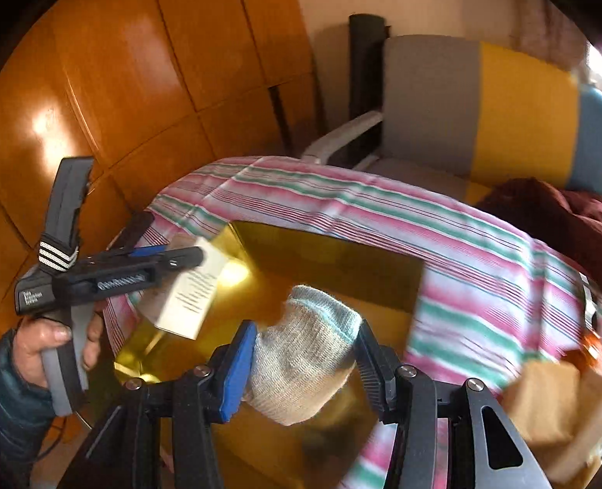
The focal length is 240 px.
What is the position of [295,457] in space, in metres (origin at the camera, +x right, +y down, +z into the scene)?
(-0.005, 0.191, 0.150)

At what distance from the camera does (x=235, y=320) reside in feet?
0.914

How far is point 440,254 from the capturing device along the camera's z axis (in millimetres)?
278

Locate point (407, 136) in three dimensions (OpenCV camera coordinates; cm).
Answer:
(40.5, -41.8, 78.3)

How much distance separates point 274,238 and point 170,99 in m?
0.740

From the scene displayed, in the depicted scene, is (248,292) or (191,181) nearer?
(248,292)

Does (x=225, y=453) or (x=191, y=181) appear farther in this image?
(x=191, y=181)

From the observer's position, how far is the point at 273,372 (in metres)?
0.100

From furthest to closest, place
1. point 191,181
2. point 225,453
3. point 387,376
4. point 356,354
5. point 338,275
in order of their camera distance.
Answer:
point 191,181, point 338,275, point 225,453, point 356,354, point 387,376

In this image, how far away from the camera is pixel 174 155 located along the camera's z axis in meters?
0.750

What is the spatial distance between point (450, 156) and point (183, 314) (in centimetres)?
94.0

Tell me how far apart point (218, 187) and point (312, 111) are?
86.2cm

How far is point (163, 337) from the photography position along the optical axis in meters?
0.266

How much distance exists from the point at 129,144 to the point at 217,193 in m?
0.445

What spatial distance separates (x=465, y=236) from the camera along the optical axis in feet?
0.943

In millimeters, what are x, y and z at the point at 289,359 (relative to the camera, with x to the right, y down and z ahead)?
(-5, 54, 103)

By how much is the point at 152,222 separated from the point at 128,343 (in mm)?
395

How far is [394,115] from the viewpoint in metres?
0.750

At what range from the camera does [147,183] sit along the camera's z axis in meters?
0.712

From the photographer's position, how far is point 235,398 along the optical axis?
7.0 cm

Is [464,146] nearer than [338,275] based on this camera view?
No

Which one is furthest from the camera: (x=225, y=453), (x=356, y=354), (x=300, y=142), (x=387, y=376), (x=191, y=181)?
(x=300, y=142)

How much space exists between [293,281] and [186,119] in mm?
785
